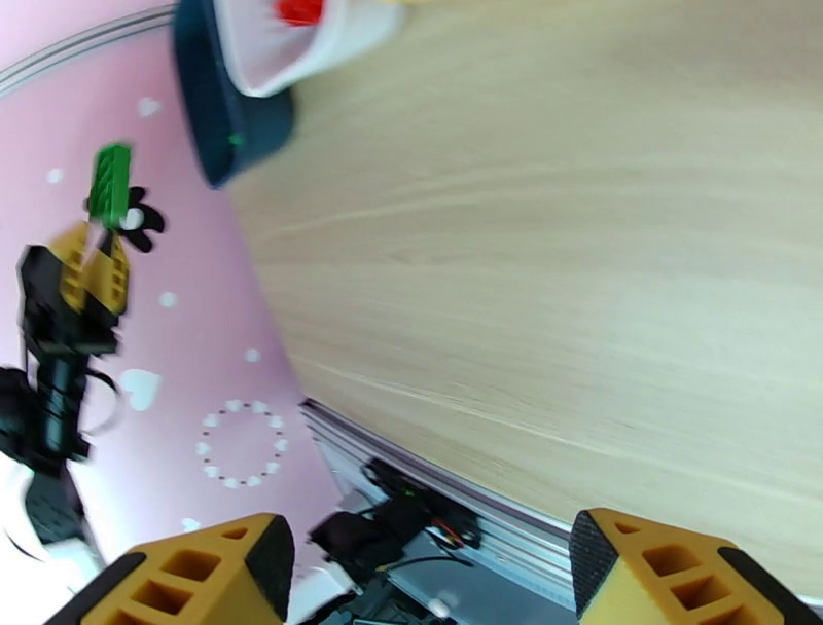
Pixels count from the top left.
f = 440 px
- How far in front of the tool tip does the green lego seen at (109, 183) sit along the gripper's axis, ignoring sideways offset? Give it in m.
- around 0.215 meters
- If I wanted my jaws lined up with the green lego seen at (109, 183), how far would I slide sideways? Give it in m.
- left 0.249 meters
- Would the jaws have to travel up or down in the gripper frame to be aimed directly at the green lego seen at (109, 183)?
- up
